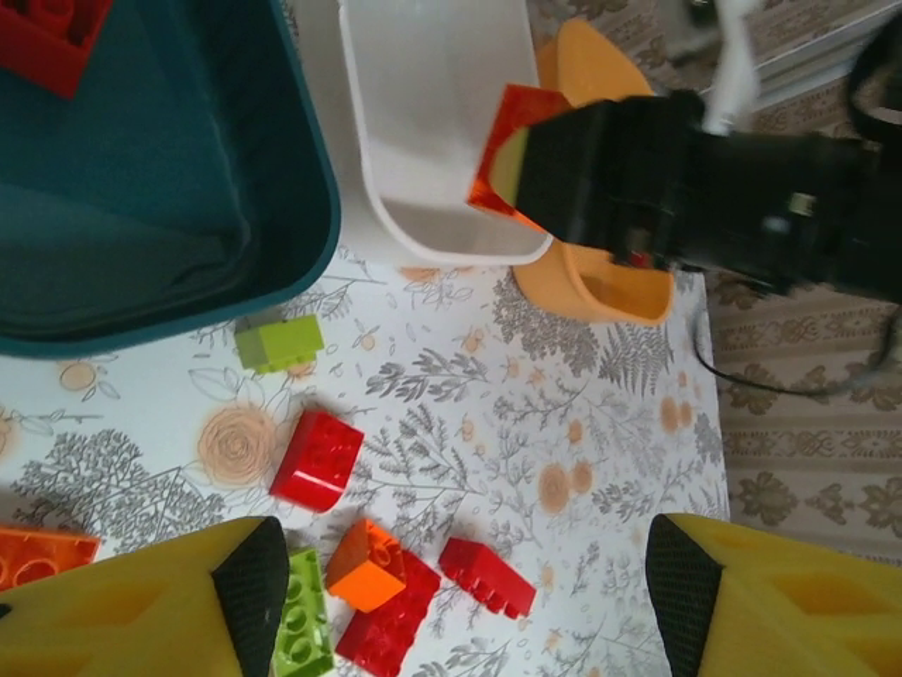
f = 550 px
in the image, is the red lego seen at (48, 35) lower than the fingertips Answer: No.
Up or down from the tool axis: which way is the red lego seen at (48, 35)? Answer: Up.
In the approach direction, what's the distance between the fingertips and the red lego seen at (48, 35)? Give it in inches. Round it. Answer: 7 inches.
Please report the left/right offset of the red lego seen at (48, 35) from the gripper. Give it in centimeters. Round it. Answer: 16 centimeters to the left.
